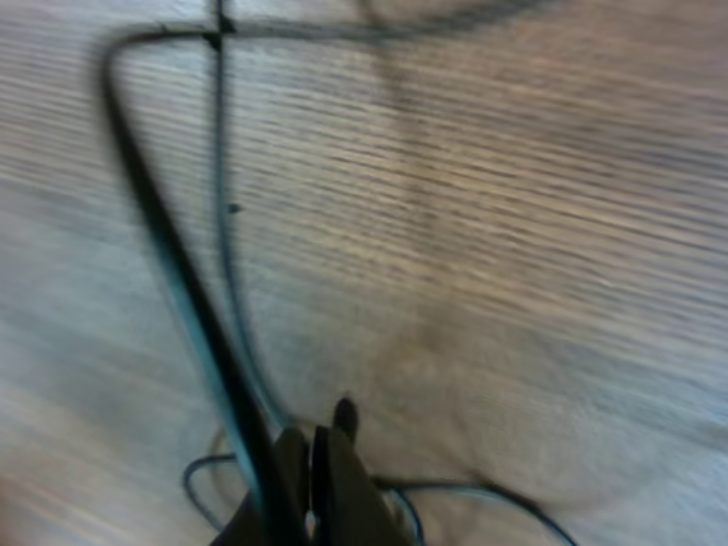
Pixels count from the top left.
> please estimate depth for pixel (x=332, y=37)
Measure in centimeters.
Estimated at 12.4 cm.
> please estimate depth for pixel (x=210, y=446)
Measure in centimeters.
It's 21.9 cm away.
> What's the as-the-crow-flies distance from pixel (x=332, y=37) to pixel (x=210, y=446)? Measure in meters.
I'd say 0.179 m.
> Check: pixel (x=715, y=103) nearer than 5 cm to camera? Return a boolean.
false
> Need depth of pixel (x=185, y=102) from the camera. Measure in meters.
Estimated at 0.143 m.
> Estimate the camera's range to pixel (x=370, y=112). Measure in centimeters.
Approximately 13.1 cm.
